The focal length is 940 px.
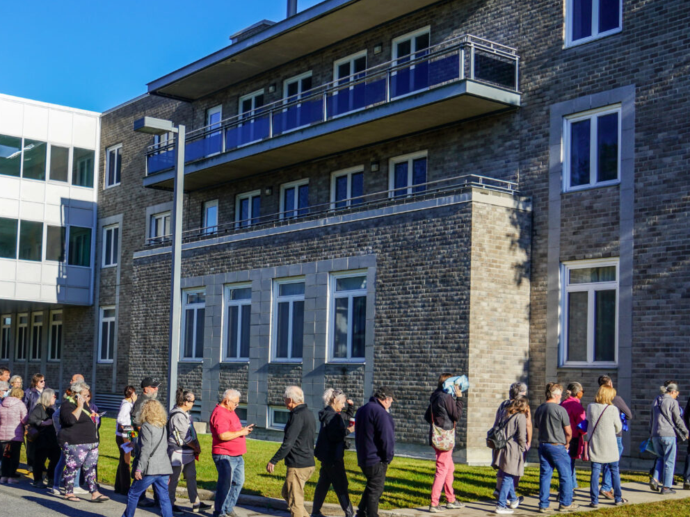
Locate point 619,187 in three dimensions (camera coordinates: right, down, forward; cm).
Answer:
(536, -139, 1882)

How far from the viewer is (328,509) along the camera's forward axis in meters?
13.0

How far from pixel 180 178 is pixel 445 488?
24.4 ft

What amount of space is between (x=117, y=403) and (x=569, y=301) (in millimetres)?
18908

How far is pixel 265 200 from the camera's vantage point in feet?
92.1

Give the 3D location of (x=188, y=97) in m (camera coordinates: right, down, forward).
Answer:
(-5.31, -5.44, 31.88)

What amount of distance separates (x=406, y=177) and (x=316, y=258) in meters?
3.13

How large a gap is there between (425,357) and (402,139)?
634 centimetres

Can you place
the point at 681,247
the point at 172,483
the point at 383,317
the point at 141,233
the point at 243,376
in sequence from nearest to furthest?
the point at 172,483, the point at 681,247, the point at 383,317, the point at 243,376, the point at 141,233

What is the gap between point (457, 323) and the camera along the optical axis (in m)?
19.2

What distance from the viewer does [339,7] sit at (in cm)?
2359

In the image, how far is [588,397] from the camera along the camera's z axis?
741 inches

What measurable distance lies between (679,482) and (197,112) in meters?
21.4

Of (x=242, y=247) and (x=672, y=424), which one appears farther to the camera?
(x=242, y=247)

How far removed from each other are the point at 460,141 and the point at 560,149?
290 centimetres

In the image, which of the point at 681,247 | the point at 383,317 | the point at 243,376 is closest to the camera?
the point at 681,247

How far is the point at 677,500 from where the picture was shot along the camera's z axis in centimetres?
1323

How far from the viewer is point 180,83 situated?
99.4 feet

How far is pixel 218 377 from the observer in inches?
999

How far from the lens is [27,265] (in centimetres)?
3456

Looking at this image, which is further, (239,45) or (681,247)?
(239,45)

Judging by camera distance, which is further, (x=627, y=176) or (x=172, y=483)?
(x=627, y=176)

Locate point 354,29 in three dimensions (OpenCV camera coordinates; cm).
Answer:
(24, -604, 2514)
